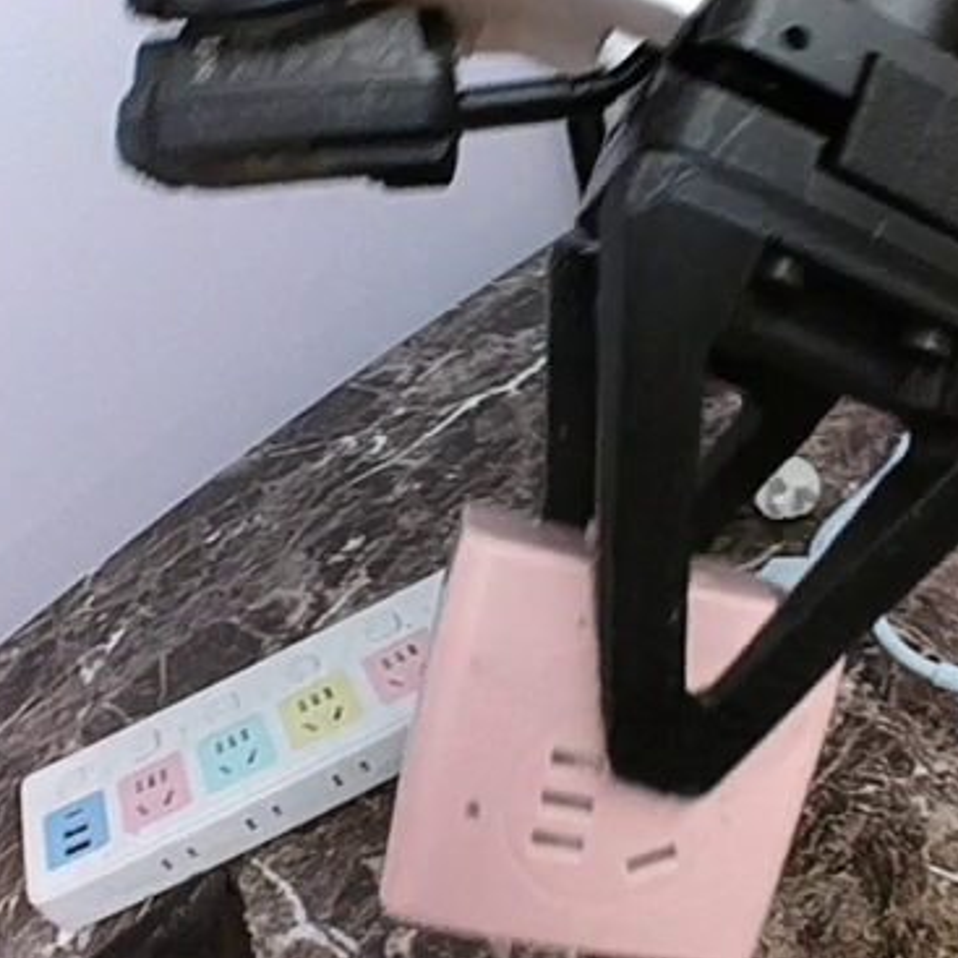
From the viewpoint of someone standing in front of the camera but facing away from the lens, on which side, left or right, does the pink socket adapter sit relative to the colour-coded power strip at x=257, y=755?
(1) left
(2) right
2
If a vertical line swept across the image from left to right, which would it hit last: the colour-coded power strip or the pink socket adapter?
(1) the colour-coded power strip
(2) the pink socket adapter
2
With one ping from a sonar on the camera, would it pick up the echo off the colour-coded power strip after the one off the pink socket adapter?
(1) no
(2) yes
2
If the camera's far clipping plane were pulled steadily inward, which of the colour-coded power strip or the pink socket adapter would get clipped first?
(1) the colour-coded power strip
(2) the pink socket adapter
1
